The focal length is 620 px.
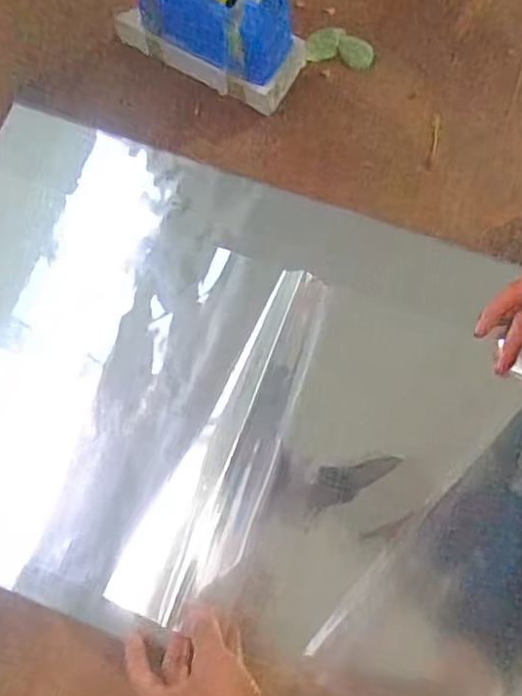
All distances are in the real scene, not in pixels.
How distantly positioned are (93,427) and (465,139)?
17.26 inches

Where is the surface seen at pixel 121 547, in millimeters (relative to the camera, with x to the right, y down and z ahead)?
(-119, 170, 527)

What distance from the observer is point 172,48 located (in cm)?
60.5

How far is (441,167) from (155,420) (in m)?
0.358

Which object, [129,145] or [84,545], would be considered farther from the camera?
[129,145]

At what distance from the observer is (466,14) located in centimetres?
61.6

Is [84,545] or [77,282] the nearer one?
[84,545]

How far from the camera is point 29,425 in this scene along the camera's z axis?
55.7 centimetres

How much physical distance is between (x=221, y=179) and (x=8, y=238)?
0.206m

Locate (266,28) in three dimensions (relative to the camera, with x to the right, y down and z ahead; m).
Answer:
(0.005, -0.270, 0.540)

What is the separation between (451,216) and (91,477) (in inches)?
15.80

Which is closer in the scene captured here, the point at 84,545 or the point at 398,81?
the point at 84,545

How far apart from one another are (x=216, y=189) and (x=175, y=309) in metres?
0.121

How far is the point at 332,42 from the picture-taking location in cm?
61.8

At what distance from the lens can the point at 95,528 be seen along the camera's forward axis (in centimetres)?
52.9

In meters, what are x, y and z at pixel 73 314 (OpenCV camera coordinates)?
(-0.172, -0.030, 0.579)

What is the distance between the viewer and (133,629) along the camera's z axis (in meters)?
0.504

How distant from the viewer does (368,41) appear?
620mm

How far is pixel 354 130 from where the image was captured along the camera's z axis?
60.7 cm

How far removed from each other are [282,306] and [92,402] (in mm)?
190

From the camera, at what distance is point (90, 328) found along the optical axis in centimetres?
57.4
